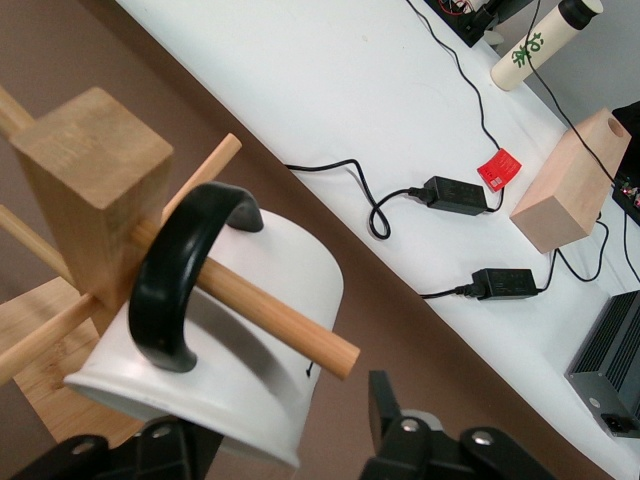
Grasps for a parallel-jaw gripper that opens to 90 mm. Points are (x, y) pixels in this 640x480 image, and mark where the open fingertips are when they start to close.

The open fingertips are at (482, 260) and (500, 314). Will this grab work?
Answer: Yes

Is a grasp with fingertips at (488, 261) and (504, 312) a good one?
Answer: Yes

